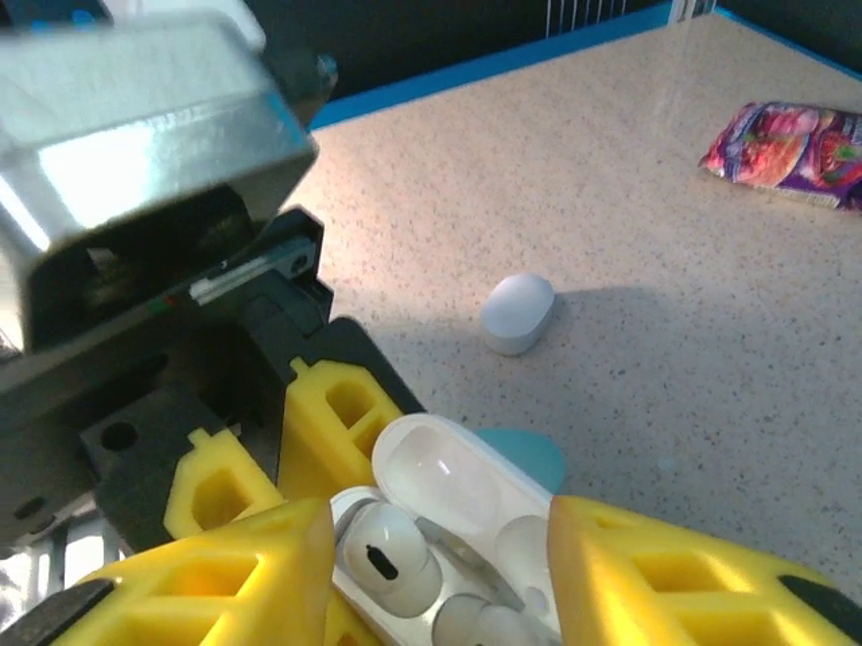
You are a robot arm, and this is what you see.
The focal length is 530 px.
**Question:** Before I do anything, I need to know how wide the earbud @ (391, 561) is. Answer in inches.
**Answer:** 0.6 inches

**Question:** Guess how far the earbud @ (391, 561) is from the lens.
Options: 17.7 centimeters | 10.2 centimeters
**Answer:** 10.2 centimeters

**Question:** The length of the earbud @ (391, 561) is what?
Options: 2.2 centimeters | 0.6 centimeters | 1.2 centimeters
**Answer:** 2.2 centimeters

